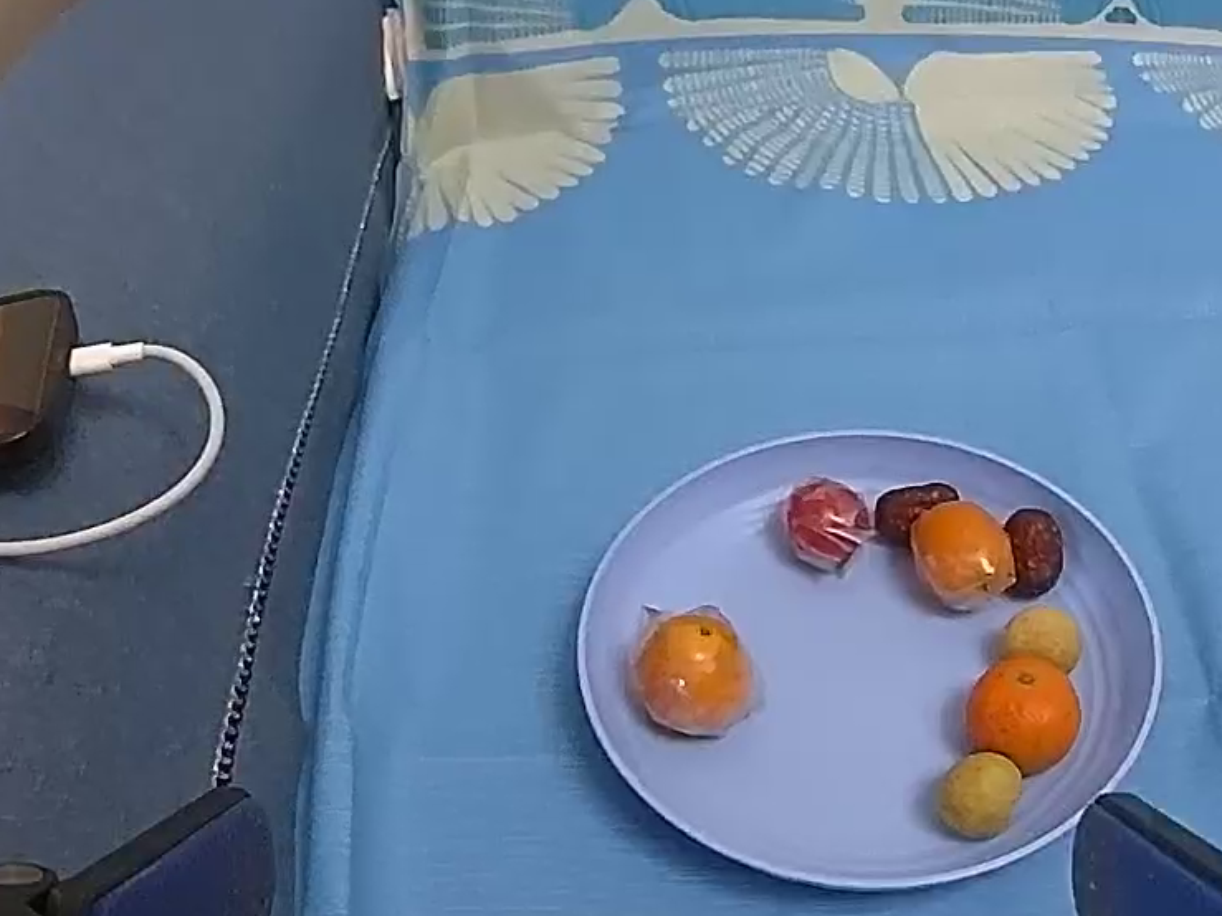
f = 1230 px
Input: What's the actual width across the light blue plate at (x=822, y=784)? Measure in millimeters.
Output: About 202 millimeters.
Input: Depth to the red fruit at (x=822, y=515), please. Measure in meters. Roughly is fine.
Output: That's 0.46 meters.
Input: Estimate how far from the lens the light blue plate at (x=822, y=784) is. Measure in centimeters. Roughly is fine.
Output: Roughly 40 centimeters.
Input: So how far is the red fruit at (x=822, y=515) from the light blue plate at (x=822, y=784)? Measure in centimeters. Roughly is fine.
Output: That's roughly 11 centimeters.
